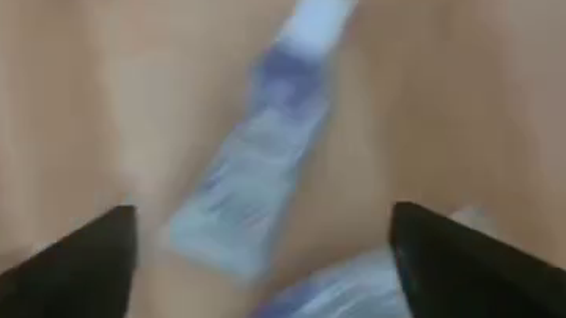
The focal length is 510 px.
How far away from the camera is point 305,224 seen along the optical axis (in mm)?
179

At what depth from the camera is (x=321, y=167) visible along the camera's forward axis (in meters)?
0.178

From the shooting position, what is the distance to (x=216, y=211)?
0.532 ft

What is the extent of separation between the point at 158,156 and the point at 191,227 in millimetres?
30

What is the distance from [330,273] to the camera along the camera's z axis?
0.166 meters

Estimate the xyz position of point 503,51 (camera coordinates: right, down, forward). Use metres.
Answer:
(0.072, -0.036, 0.176)

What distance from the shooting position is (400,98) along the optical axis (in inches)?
6.95

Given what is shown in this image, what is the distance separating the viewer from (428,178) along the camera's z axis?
178 mm

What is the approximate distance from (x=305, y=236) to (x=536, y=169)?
79 mm

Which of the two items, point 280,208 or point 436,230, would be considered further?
point 280,208

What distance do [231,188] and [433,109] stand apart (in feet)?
0.239

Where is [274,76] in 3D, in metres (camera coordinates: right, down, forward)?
(-0.003, -0.026, 0.158)

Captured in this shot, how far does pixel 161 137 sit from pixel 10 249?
0.071 m

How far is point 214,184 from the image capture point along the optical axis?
0.162 m

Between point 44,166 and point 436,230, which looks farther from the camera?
point 44,166

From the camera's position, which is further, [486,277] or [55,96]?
[55,96]

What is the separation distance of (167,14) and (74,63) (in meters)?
0.038

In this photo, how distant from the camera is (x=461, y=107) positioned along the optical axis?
17.7cm

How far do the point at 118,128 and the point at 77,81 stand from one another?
0.076 ft

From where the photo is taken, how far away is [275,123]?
0.158 meters

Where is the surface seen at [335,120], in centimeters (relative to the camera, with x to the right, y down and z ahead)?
(1.7, -1.3, 17.7)
